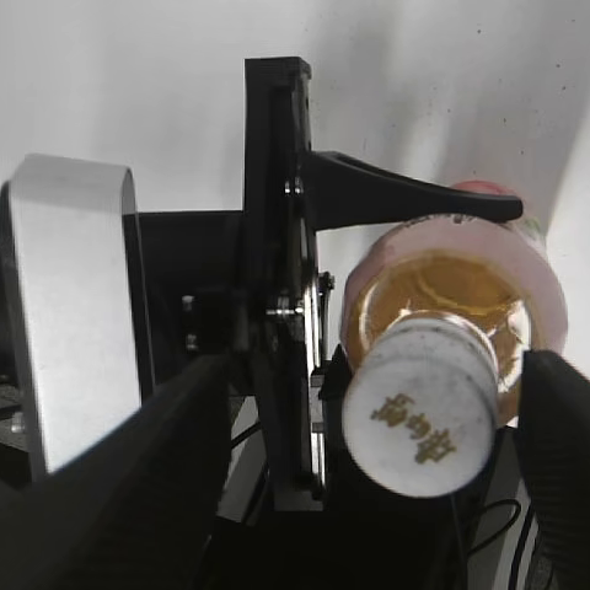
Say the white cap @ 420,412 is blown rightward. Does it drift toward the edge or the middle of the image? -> The edge
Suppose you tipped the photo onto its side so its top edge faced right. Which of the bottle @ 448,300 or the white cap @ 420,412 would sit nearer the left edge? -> The white cap
